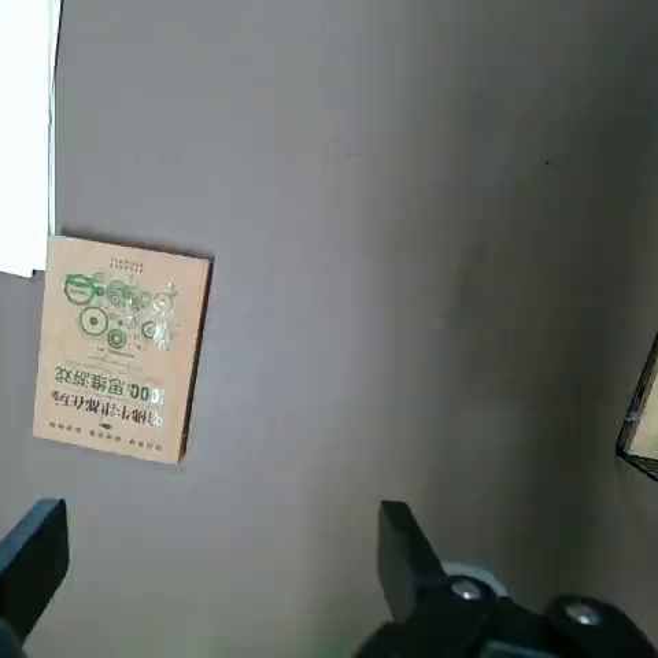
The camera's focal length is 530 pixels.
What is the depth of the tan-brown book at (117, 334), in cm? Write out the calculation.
Actual size ≈ 23.1 cm
Opposite edges: (101, 450), (130, 248)
Size in pixels = √((130 - 101)² + (450 - 248)²) = 204 px
Depth = focal length · actual size / size in pixels = 530 · 23.1 / 204 = 60.0 cm
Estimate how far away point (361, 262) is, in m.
0.55
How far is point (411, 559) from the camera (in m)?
0.11
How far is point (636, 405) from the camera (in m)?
0.55
